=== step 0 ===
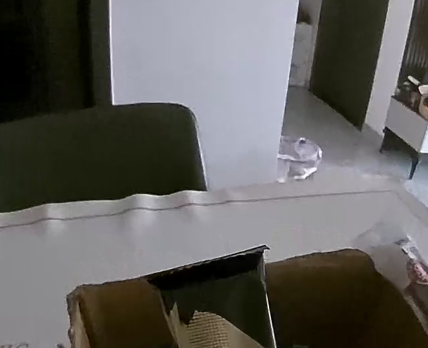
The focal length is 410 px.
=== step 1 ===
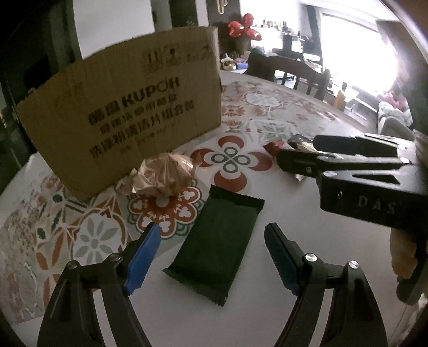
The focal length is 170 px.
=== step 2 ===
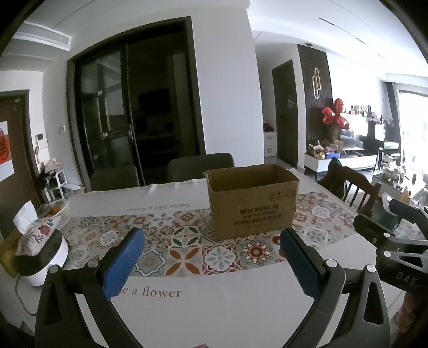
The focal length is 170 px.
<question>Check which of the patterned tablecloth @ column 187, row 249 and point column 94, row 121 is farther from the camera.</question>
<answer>point column 94, row 121</answer>
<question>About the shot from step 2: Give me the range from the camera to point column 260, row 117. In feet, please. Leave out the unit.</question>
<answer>4.9</answer>
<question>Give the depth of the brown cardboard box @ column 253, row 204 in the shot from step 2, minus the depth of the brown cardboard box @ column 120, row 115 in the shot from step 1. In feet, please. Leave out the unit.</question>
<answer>0.8</answer>
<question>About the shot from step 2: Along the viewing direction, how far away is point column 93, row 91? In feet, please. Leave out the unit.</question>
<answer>4.3</answer>
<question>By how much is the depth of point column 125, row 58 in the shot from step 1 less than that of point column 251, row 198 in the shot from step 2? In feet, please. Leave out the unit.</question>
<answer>0.9</answer>
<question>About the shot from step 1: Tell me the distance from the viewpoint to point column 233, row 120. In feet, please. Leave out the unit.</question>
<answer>0.8</answer>
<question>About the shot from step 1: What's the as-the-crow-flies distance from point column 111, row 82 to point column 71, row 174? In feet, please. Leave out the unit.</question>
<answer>0.3</answer>
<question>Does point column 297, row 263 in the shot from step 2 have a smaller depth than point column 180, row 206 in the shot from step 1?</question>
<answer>yes</answer>
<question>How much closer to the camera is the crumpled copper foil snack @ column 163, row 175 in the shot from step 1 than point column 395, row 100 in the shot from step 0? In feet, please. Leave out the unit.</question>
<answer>7.2</answer>
